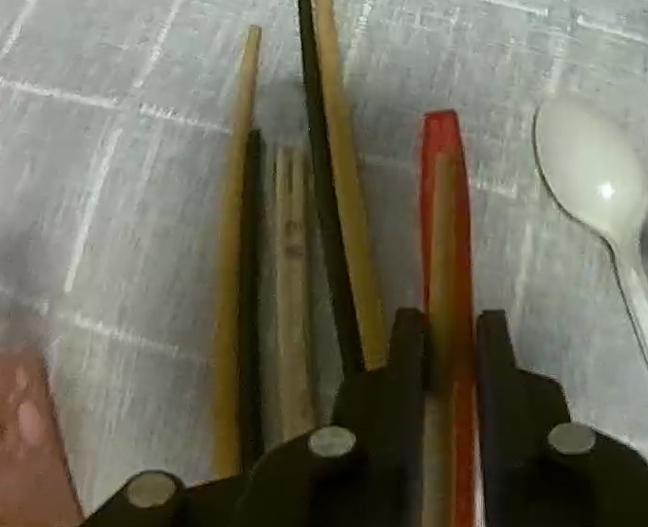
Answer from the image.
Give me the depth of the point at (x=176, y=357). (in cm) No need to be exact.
Depth: 18 cm.
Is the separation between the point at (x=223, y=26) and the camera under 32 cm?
Yes.
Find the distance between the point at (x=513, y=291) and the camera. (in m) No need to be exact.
I'd say 0.17 m.
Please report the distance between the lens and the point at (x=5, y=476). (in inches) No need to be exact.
It's 6 in away.
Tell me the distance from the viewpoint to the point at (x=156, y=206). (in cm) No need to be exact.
18 cm from the camera.
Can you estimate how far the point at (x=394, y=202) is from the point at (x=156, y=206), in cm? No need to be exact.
Close to 8 cm.
